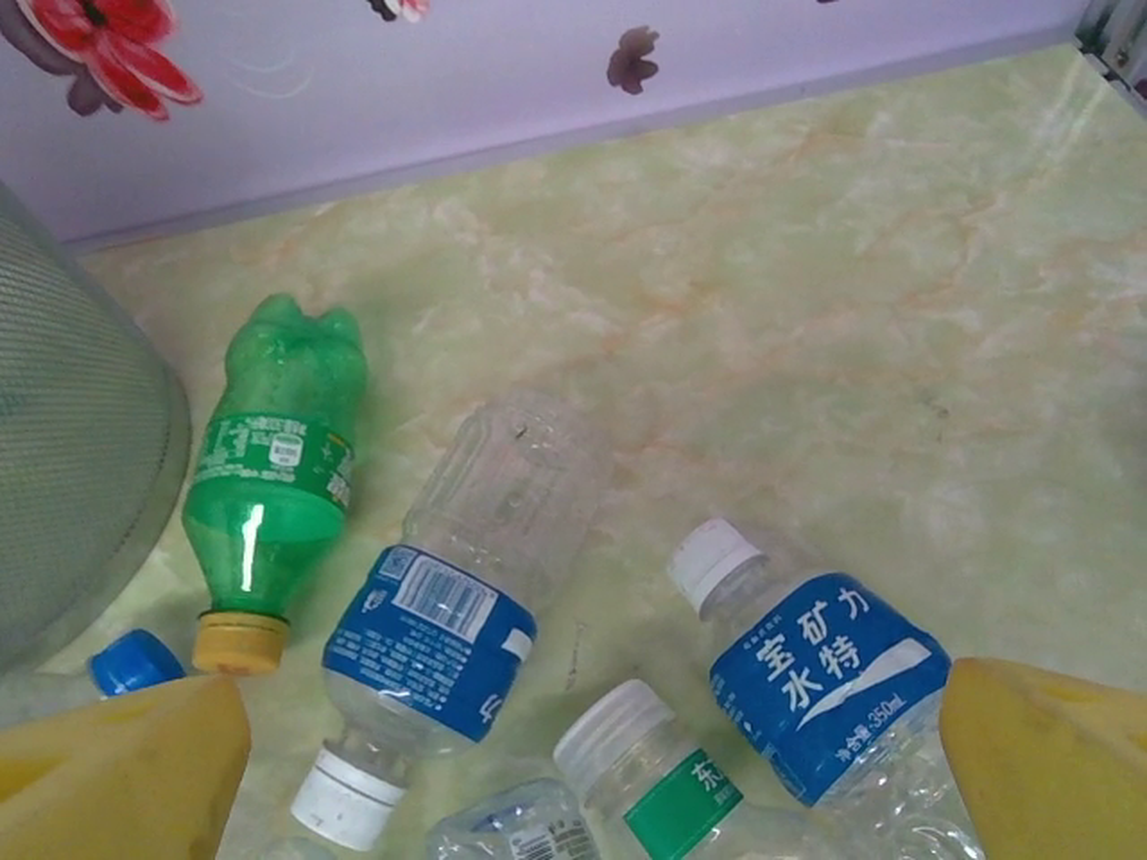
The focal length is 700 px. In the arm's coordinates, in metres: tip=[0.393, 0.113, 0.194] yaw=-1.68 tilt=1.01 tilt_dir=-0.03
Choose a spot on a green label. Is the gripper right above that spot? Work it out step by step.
Green label: pixel (681, 807)
Where the gripper would land: (652, 796)
Offset right in the picture: about 0.008 m
Offset up in the picture: about -0.003 m
Picture right, in the arm's axes = (cos(yaw), sin(yaw)) = (cos(-1.68), sin(-1.68)) = (-0.109, -0.994)
Picture up, in the arm's axes = (-sin(yaw), cos(yaw)) = (0.994, -0.109)
Move = offset right * picture right + offset up * picture up = 0.008 * (-0.109, -0.994) + (-0.003) * (0.994, -0.109) = (-0.004, -0.008) m
Target = tip + move = (0.393, 0.113) + (-0.004, -0.008) = (0.389, 0.105) m
Distance to move = sqrt((-0.004)^2 + (-0.008)^2) = 0.009 m
Lined up (within 0.02 m)? 0.009 < 0.02, so yes
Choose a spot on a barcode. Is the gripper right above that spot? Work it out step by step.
Barcode: pixel (431, 588)
Where the gripper would land: (652, 796)
Offset right in the picture: about -0.066 m
Offset up in the picture: about 0.061 m
Picture right, in the arm's axes = (cos(yaw), sin(yaw)) = (cos(-1.68), sin(-1.68)) = (-0.109, -0.994)
Picture up, in the arm's axes = (-sin(yaw), cos(yaw)) = (0.994, -0.109)
Move = offset right * picture right + offset up * picture up = -0.066 * (-0.109, -0.994) + 0.061 * (0.994, -0.109) = (0.068, 0.059) m
Target = tip + move = (0.393, 0.113) + (0.068, 0.059) = (0.461, 0.172) m
Distance to move = sqrt(0.068^2 + 0.059^2) = 0.090 m
Lined up (within 0.02 m)? 0.090 >= 0.02, so no
